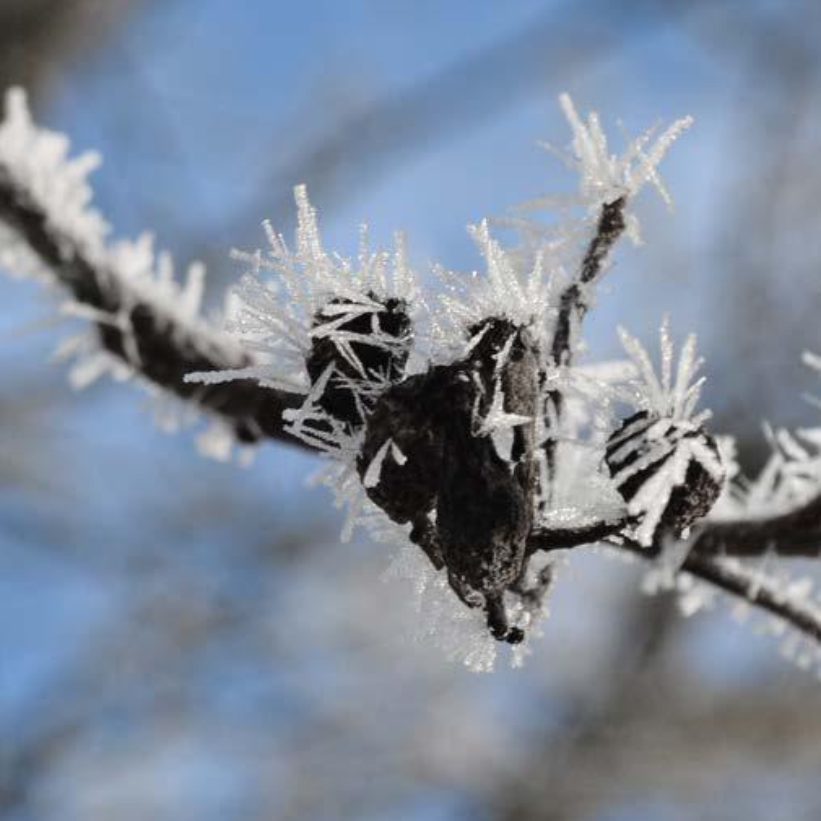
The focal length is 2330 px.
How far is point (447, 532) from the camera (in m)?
0.14
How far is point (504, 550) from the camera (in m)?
0.14
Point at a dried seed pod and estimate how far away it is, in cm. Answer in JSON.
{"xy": [483, 525], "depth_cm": 14.1}
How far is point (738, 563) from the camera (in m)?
0.17
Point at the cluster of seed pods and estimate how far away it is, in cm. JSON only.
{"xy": [459, 449], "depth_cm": 14.1}
